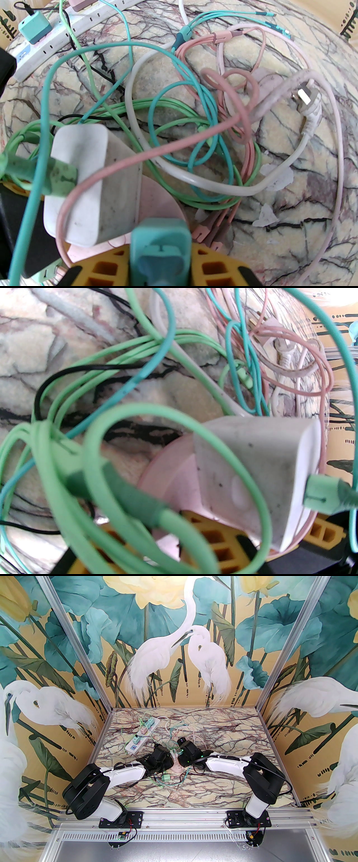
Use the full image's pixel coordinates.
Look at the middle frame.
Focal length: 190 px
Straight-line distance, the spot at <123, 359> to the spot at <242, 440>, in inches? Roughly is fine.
The distance is about 3 inches.
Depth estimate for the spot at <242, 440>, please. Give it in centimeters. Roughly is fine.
It's roughly 6 centimeters from the lens.
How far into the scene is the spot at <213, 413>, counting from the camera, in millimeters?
About 137 millimeters.
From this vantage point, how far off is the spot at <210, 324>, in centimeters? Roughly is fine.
It's roughly 13 centimeters from the lens.
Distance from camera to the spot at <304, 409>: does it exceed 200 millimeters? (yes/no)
Yes.
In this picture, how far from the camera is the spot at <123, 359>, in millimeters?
The camera is 98 millimeters from the spot at <123, 359>.
